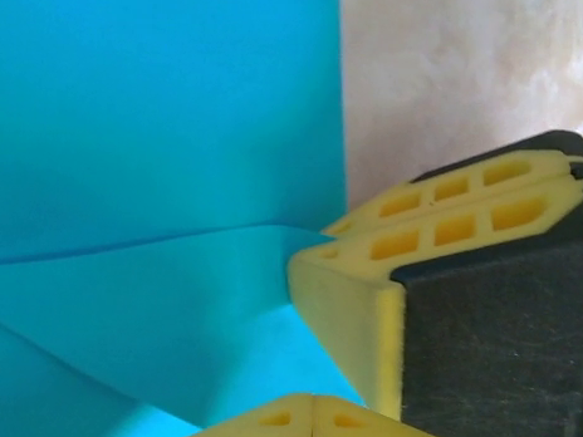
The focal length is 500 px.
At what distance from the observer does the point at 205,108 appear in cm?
10.0

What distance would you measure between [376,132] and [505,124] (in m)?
0.074

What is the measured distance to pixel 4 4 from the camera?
0.077m

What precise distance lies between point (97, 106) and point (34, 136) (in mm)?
12

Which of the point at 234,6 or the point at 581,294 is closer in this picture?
the point at 581,294

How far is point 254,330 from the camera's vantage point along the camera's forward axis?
0.375 feet

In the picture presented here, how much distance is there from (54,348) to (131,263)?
0.020 metres

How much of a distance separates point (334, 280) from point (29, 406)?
5.8cm

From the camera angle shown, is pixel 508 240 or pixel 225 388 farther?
pixel 225 388

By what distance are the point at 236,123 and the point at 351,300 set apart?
4.4 centimetres

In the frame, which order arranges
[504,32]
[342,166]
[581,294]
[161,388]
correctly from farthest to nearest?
[504,32] → [342,166] → [161,388] → [581,294]

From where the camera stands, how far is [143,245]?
95mm

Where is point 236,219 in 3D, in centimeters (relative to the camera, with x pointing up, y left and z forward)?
(0.0, 1.2, 10.8)

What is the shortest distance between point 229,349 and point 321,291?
0.086 feet

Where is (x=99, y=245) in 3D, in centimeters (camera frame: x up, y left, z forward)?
(-0.5, 3.4, 8.9)

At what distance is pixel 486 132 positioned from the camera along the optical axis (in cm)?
17.2

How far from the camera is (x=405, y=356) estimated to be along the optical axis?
0.081m

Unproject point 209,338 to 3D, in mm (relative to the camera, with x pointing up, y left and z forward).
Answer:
(-26, 18, 107)

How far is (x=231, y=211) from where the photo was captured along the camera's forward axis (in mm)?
107

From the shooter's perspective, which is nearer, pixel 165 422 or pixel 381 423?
pixel 381 423

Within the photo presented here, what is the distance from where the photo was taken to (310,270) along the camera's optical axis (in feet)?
0.343

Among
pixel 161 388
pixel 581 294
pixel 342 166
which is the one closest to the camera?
pixel 581 294

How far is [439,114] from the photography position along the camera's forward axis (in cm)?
15.3
